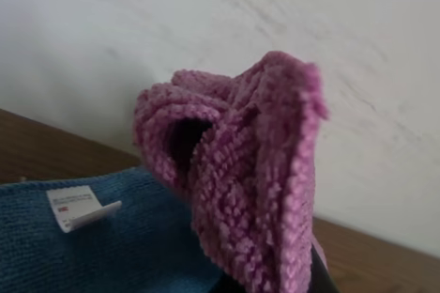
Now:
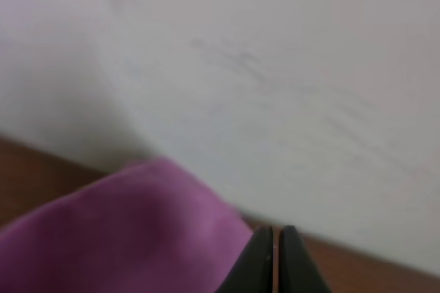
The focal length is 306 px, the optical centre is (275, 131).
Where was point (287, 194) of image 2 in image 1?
hidden
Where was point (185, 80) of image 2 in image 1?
[177, 18]
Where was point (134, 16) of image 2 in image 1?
out of view
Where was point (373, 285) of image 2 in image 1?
[369, 262]
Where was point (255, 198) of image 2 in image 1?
hidden
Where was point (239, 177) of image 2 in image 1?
hidden
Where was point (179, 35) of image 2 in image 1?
out of view
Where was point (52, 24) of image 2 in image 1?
out of view
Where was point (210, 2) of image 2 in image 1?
out of view
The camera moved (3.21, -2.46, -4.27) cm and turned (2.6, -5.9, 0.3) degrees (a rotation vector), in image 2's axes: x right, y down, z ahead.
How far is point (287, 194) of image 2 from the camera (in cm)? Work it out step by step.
Same point in image 1: hidden, so can't triangulate
Estimated depth ≈ 38.5 cm
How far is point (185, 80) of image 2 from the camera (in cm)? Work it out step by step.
Same point in image 1: (177, 18)
Lens distortion: small
Corrected for the turn = (177, 18) rotated by (-2.6, 5.9, -0.3) degrees = (211, 37)
Disparity in y = 37 - 80 = -43 px
Pixels from centre = 37 - 131 = -94 px
Depth = (focal length · move down - pixels from centre · move ahead) / disparity = (306 · (-2.46) - (-94) · (-4.27)) / (-43) = (-752.76 - 401.38) / (-43) = -1154.14 / (-43) = 26.8 cm
